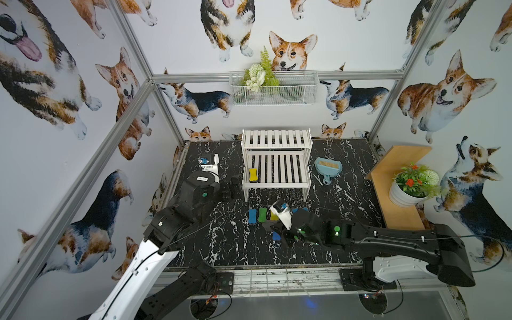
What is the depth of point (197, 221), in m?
0.44
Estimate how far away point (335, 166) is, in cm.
110.6
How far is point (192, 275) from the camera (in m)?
0.62
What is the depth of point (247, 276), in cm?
77.3
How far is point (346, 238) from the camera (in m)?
0.52
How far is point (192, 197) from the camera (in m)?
0.42
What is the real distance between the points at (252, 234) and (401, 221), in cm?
63.4
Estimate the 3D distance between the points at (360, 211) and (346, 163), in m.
0.28
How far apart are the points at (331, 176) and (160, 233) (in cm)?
85.3
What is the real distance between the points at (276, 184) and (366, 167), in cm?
56.9
